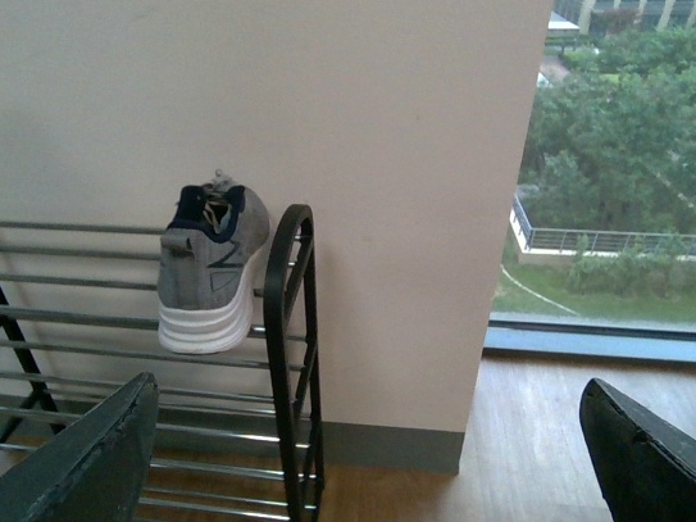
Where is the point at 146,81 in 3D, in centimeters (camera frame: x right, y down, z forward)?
(-21.6, -19.3, 54.4)

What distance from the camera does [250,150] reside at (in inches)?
22.72

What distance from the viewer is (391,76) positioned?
0.529 meters

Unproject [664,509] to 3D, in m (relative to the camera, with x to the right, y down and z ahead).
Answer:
(0.049, 0.038, 0.079)

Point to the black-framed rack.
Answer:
(292, 348)

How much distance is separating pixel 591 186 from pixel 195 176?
0.805 m

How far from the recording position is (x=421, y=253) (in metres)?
0.641

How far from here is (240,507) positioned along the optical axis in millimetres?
853

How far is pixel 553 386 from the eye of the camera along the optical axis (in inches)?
44.26

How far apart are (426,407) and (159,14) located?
2.079ft

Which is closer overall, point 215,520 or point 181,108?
point 181,108

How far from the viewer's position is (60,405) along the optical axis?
81.1 cm

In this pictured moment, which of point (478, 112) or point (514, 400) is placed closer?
point (478, 112)

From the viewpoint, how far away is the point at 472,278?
25.90 inches

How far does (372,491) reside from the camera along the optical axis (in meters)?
0.895

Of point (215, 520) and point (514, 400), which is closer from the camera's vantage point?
point (215, 520)

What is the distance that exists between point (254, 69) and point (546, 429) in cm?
87.7

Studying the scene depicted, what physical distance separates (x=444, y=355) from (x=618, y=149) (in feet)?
1.894
